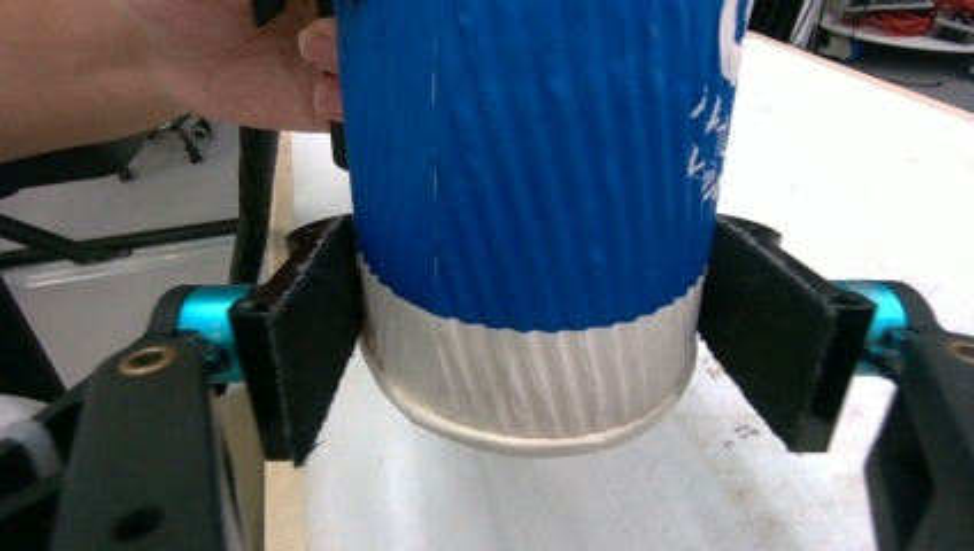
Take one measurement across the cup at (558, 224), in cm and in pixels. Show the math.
Real size ≈ 6.4 cm
Edge pixels: (357, 224), (713, 224)
Size in pixels = 713 − 357 = 356 px
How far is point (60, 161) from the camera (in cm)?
28.8
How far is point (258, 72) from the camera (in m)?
0.178
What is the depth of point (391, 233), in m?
0.084
